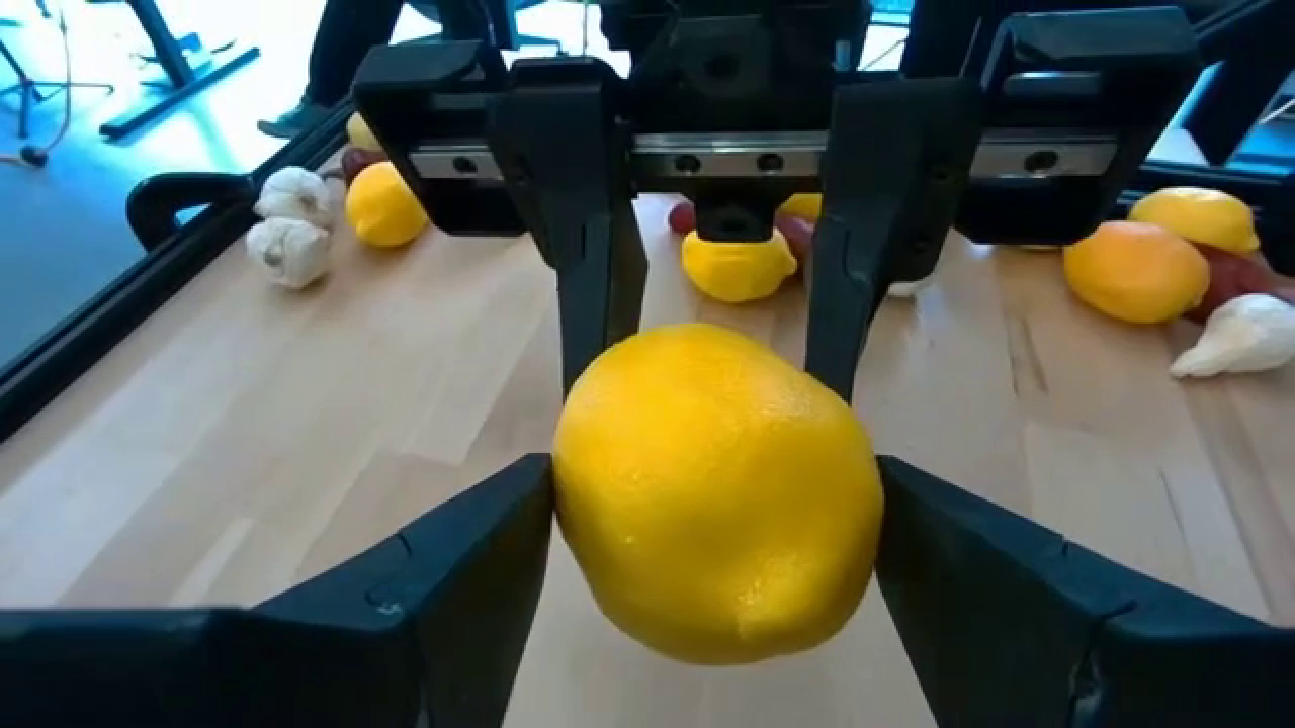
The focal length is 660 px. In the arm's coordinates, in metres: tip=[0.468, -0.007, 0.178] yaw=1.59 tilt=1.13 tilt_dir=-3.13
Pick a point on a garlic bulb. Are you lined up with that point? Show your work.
Garlic bulb: at (1247, 336)
Where the gripper would land, going straight down: (714, 485)
Gap right in the picture ≈ 0.324 m
Gap up in the picture ≈ 0.205 m
Picture right, in the arm's axes = (cos(yaw), sin(yaw)) = (cos(1.59), sin(1.59)) = (-0.019, 1.000)
Picture up, in the arm's axes = (-sin(yaw), cos(yaw)) = (-1.000, -0.019)
Move = gap right * picture right + gap up * picture up = 0.324 * (-0.019, 1.000) + 0.205 * (-1.000, -0.019) = (-0.211, 0.320) m
Target = tip + move = (0.468, -0.007) + (-0.211, 0.320) = (0.257, 0.313) m
Length of the move = sqrt((-0.211)^2 + 0.320^2) = 0.383 m
Lined up (within 0.02 m)? 0.383 >= 0.02, so no
